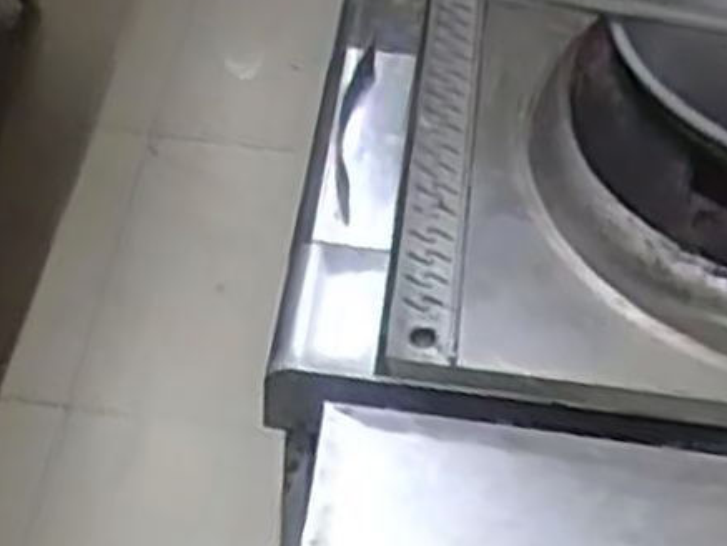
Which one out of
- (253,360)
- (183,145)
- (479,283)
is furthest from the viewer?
(183,145)

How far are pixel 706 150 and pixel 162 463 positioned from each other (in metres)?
1.100

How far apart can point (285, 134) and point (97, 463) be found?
0.838 meters

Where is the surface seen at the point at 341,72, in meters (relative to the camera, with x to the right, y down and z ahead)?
(-0.021, -0.190, 1.210)

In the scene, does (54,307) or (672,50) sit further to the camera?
(54,307)

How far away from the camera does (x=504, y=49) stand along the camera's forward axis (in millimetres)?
1266

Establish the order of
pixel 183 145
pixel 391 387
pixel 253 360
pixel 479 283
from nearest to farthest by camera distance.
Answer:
1. pixel 391 387
2. pixel 479 283
3. pixel 253 360
4. pixel 183 145

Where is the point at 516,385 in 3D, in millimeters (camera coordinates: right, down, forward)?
(111, 82, 921)

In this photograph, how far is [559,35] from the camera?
1.262m

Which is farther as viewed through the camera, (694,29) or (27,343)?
(27,343)

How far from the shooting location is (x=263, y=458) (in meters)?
1.790

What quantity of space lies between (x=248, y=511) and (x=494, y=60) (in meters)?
0.821

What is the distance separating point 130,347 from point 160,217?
0.848ft

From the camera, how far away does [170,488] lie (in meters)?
1.824

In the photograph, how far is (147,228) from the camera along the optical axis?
2037mm

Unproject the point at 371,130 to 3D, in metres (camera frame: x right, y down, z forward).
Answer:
(0.007, -0.125, 1.124)

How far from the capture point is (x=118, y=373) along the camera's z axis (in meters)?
1.887

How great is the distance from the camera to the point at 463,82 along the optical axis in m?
1.225

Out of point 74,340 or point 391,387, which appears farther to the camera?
point 74,340

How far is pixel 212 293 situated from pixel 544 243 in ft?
2.828

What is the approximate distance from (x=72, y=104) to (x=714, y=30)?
1308 mm

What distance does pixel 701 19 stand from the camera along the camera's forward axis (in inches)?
41.58

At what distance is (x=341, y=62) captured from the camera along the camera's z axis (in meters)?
1.211
